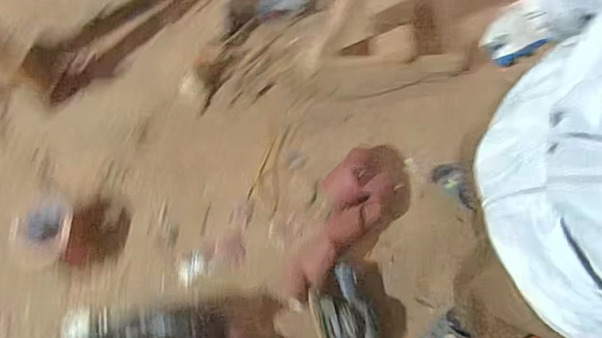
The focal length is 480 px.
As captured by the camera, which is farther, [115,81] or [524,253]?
[115,81]

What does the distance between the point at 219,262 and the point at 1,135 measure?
0.91m

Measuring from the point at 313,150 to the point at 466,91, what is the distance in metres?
0.51

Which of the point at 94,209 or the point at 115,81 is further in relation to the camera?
the point at 115,81

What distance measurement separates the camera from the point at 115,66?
1679 mm

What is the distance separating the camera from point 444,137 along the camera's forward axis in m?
1.44

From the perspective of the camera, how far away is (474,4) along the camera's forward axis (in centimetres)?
168.0

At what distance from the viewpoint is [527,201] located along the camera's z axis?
1.504 ft

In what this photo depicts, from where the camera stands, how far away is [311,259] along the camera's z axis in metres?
1.38

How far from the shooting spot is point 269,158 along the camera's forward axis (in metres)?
1.44

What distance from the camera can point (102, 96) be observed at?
1.68m

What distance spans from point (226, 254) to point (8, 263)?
86.6 centimetres

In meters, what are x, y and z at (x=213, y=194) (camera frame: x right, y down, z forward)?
(-0.283, 0.082, 1.556)

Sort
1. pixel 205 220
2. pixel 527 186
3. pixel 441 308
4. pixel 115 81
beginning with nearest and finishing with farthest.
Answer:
pixel 527 186, pixel 441 308, pixel 205 220, pixel 115 81

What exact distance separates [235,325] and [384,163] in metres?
0.64

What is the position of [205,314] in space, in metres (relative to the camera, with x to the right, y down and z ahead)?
(-0.261, 0.396, 1.308)

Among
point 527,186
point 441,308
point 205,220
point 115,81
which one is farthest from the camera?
point 115,81

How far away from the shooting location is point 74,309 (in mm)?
1328

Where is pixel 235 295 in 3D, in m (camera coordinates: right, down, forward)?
(-0.183, 0.354, 1.340)

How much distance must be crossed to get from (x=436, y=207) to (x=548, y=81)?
3.189ft

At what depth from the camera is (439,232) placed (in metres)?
1.41

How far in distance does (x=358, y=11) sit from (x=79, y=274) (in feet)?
3.95

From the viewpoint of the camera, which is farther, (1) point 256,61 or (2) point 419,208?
(1) point 256,61
